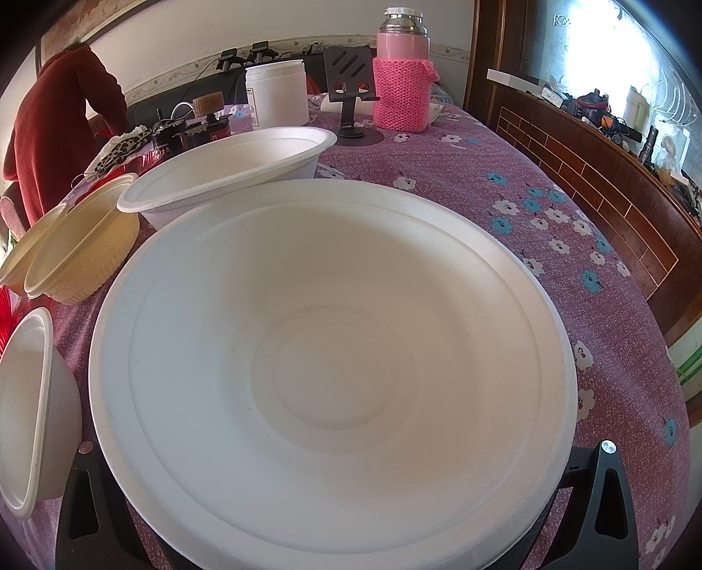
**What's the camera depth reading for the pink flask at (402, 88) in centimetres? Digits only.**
24.8

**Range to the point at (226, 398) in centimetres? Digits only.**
9.6

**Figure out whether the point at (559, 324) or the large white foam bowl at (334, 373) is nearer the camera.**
point at (559, 324)

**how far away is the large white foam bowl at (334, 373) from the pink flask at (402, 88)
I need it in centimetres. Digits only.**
33.2

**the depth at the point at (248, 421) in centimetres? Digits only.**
9.5

